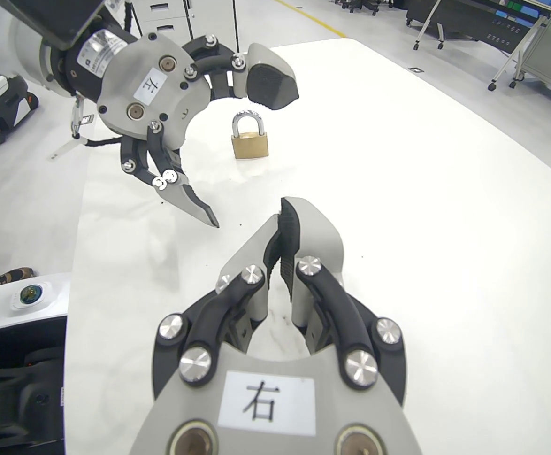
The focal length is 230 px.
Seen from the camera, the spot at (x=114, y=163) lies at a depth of twelve inches.
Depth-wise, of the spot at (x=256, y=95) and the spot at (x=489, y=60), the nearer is the spot at (x=256, y=95).
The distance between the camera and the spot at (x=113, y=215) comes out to ten inches.
